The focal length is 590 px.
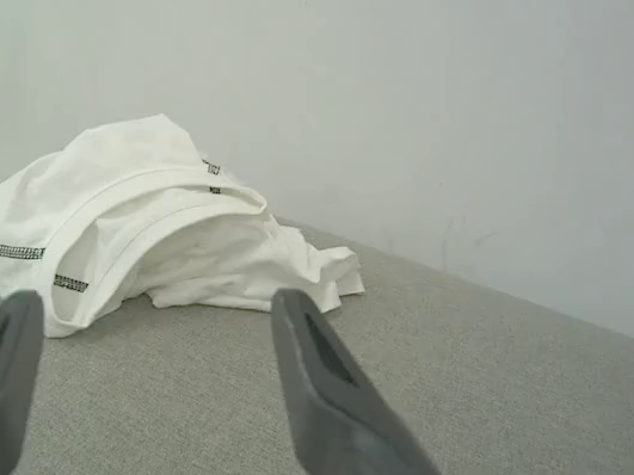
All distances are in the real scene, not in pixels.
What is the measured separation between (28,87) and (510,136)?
2.306ft

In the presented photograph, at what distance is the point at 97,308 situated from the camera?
34.8 cm

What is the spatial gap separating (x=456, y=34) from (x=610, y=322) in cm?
33.5

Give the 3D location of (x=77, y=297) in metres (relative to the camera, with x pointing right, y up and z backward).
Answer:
(-0.150, -0.039, -0.354)

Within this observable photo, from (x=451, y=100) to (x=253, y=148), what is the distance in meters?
0.24

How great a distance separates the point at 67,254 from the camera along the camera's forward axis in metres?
0.35

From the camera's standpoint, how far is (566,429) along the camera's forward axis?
14.36 inches

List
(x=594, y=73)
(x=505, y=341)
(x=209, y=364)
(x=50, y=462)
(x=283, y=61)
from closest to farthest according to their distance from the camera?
1. (x=50, y=462)
2. (x=209, y=364)
3. (x=505, y=341)
4. (x=594, y=73)
5. (x=283, y=61)

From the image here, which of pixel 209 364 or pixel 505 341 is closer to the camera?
pixel 209 364

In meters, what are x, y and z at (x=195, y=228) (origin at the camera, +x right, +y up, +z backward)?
(-0.076, 0.005, -0.370)

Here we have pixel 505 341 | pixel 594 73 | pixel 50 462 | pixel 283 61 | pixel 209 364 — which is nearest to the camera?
pixel 50 462

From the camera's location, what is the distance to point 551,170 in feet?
2.14

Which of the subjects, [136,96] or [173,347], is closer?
[173,347]

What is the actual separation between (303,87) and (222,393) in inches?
18.52

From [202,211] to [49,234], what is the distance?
9.9 centimetres

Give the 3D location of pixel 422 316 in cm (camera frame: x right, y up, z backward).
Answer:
(7.2, -5.7, -45.2)

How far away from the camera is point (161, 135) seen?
1.308ft

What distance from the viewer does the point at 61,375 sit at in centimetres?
32.0

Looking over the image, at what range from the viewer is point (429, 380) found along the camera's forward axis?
1.239ft

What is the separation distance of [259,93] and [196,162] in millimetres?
374

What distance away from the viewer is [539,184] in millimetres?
662

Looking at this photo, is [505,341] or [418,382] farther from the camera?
[505,341]

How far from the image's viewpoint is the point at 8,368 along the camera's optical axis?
0.251 feet
